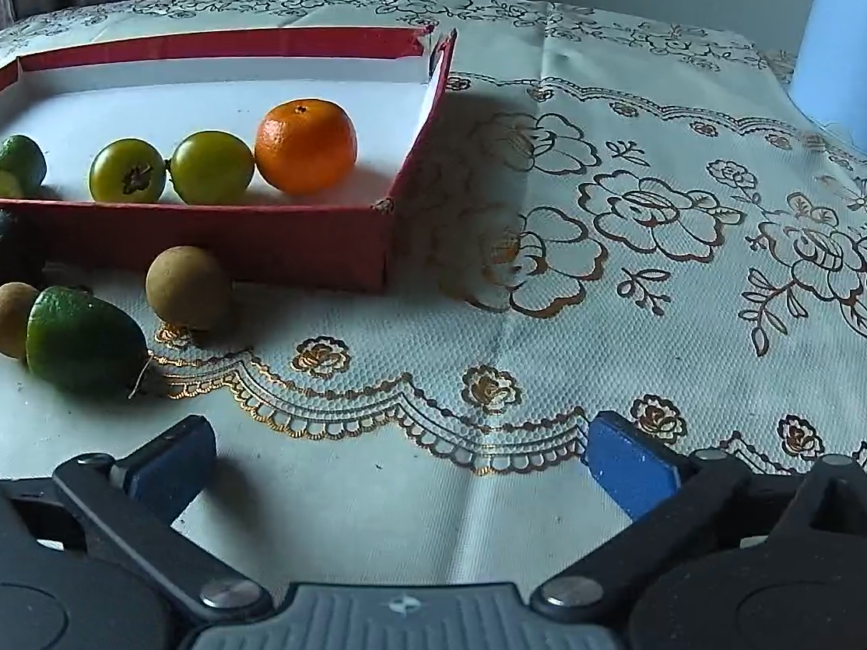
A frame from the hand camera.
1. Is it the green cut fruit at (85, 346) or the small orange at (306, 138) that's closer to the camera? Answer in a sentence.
Measured from the camera, the closer of the green cut fruit at (85, 346) and the small orange at (306, 138) is the green cut fruit.
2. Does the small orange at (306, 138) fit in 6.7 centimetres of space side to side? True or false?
true
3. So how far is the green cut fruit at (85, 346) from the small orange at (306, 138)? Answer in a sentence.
A string stretched from the green cut fruit at (85, 346) to the small orange at (306, 138) would measure 11.8 centimetres.
